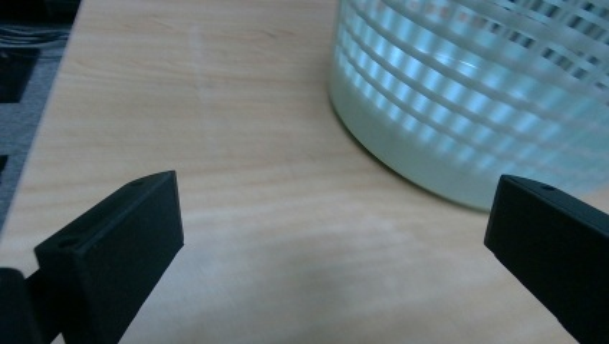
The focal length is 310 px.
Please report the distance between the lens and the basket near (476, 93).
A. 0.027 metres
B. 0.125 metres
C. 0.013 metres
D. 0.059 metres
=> B
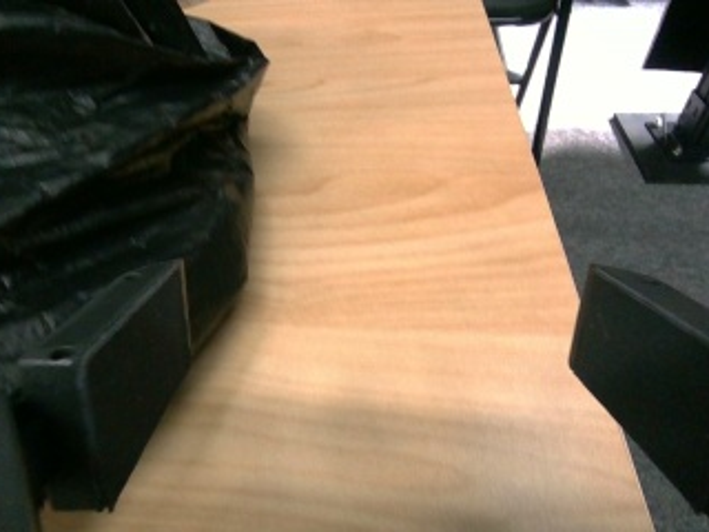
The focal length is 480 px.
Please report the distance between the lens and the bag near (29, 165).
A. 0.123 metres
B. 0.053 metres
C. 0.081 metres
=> A
